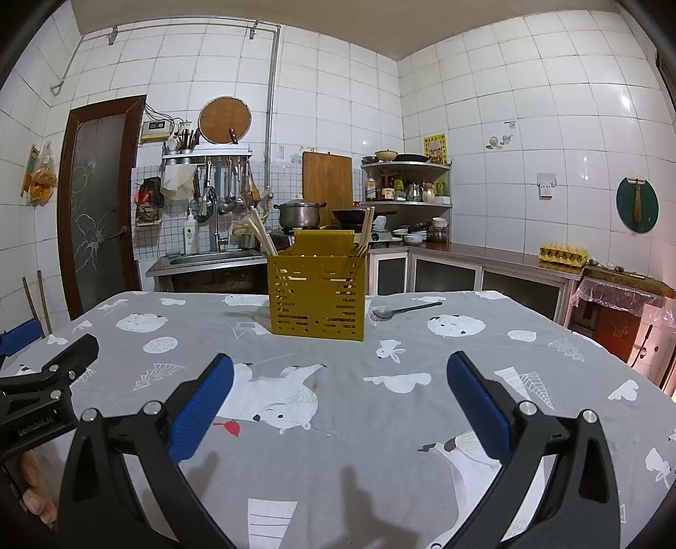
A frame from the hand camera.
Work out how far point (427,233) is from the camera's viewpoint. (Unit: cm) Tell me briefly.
206.5cm or so.
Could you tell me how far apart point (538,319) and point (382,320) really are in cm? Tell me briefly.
Best guess: 33.8cm.
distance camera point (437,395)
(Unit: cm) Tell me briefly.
I'd say 25.3cm.
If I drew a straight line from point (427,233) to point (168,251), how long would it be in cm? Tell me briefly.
The distance is about 195.5cm.
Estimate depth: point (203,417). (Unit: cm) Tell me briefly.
It's roughly 7.3cm from the lens.
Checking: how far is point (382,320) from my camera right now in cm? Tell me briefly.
I'd estimate 46.2cm.
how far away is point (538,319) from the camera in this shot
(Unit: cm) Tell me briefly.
41.9cm from the camera.
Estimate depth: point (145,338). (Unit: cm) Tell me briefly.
34.7cm or so.
